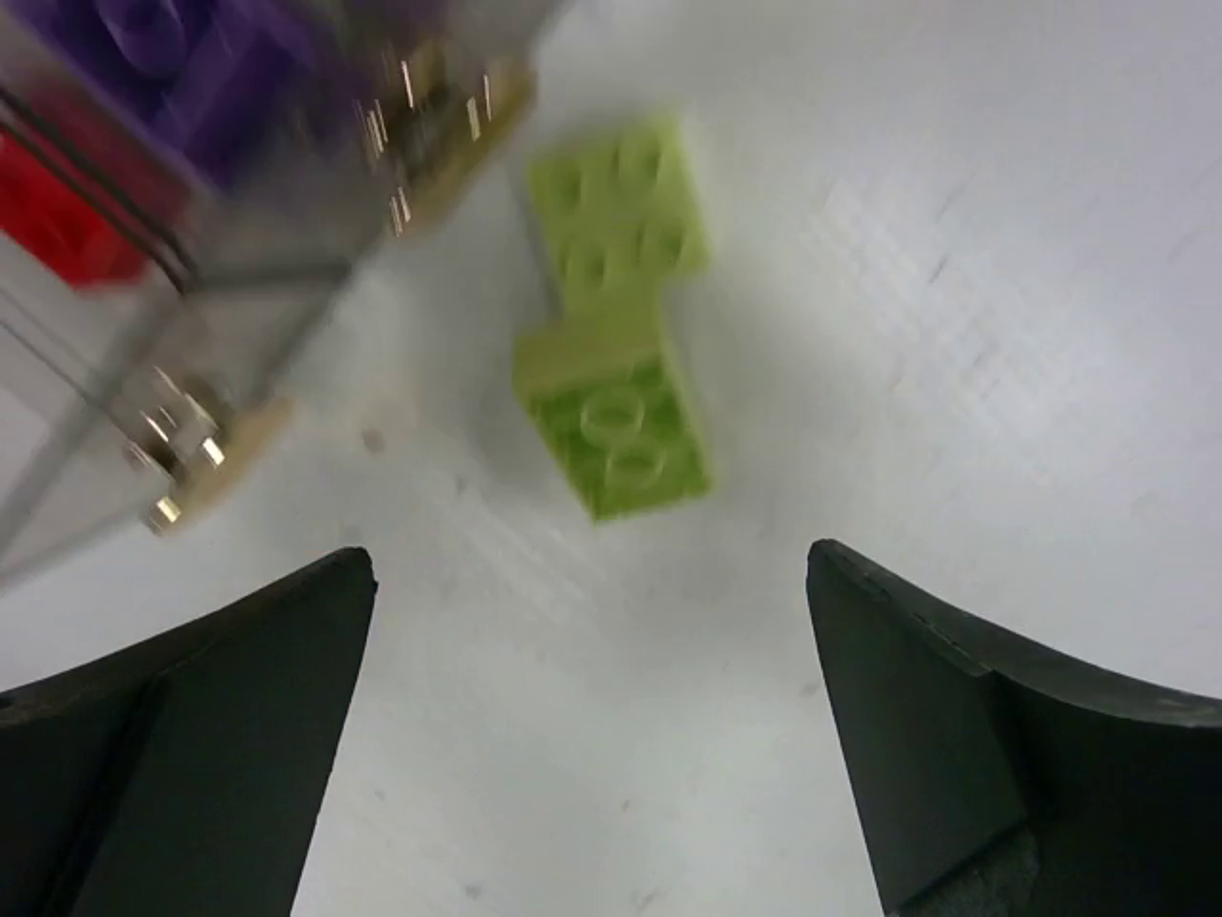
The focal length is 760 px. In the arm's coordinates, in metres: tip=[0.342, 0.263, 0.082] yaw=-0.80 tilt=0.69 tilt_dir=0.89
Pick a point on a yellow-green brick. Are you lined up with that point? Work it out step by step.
Yellow-green brick: at (596, 377)
Going straight down, the gripper lands at: (604, 523)
Offset right in the image: about 0.002 m
Offset up in the image: about 0.036 m
Image right, in the arm's axes = (cos(yaw), sin(yaw)) = (cos(-0.80), sin(-0.80)) = (0.697, -0.717)
Image up, in the arm's axes = (-sin(yaw), cos(yaw)) = (0.717, 0.697)
Move = offset right * image right + offset up * image up = 0.002 * (0.697, -0.717) + 0.036 * (0.717, 0.697) = (0.027, 0.024) m
New position = tip + move = (0.342, 0.263) + (0.027, 0.024) = (0.369, 0.287) m
Length of the move = sqrt(0.027^2 + 0.024^2) = 0.036 m
Lined up (within 0.02 m)? 0.036 >= 0.02, so no
